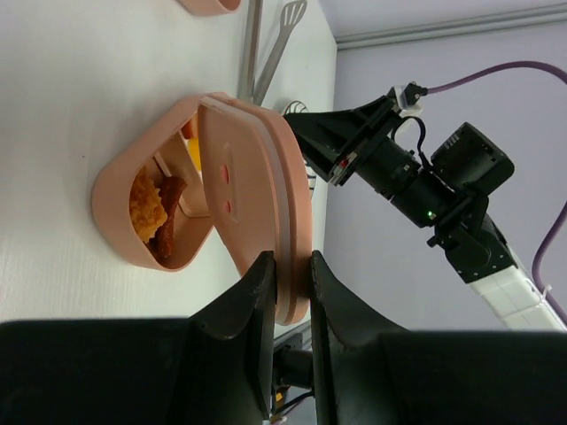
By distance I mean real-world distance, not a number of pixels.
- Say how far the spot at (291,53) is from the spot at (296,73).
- 0.038 m.
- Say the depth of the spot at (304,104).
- 0.638 m.
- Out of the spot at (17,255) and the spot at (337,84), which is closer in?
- The spot at (17,255).
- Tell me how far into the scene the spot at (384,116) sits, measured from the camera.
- 0.389 m.
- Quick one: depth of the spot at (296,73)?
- 0.647 m.
